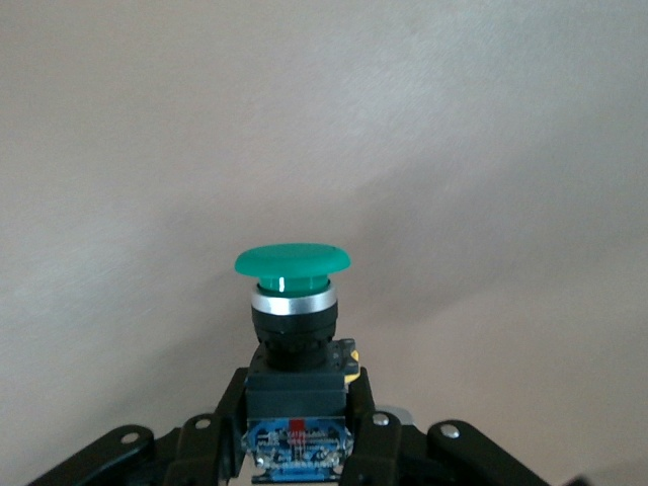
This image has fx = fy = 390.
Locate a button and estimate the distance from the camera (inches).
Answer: (293, 264), 5.0 inches
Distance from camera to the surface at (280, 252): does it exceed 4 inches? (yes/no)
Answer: yes
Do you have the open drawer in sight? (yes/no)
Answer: no
